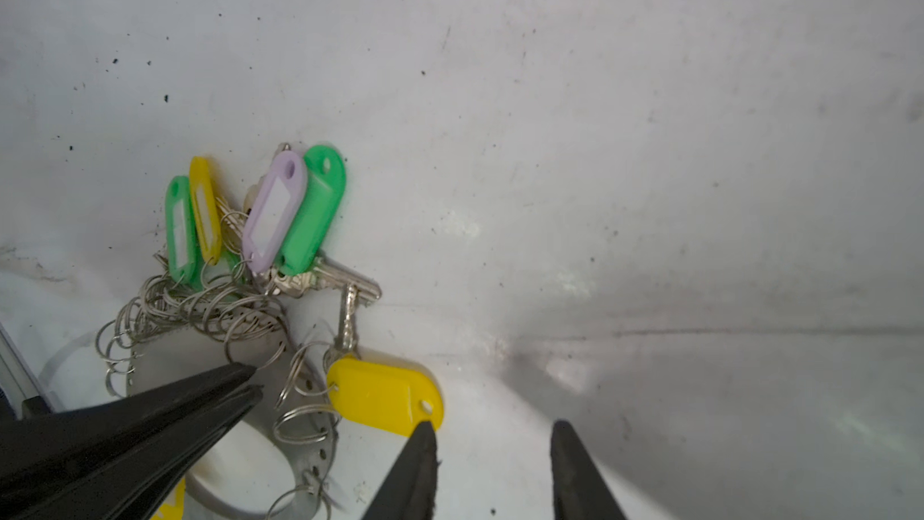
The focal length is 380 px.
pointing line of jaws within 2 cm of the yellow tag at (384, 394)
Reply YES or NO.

NO

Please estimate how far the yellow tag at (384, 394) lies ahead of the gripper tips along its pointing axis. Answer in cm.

Around 3.2 cm to go.

